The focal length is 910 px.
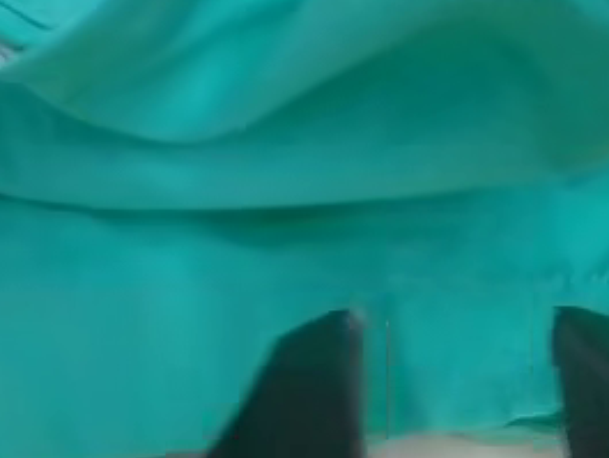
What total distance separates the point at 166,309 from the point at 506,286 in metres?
0.050

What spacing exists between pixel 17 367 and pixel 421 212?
0.202 feet

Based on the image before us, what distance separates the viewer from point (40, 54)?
0.110 meters

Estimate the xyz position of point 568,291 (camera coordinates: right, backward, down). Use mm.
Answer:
(39, -131, 9)

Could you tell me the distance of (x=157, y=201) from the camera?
128 mm

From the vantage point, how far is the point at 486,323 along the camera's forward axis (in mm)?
129

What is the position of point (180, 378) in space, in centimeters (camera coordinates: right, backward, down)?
(-1.7, -12.6, 2.1)

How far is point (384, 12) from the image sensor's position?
0.306 feet

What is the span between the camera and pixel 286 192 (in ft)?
0.405

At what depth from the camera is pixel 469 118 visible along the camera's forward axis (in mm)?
112

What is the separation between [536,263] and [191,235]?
5.2 centimetres

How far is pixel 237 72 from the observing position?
114 millimetres

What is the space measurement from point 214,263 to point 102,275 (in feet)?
0.053

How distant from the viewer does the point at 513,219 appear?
0.137m

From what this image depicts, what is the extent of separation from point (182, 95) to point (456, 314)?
4.9 cm

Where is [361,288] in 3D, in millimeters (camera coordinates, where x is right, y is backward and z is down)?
(9, -132, 9)

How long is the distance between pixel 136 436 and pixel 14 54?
0.052 m

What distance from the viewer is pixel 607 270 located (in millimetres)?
132
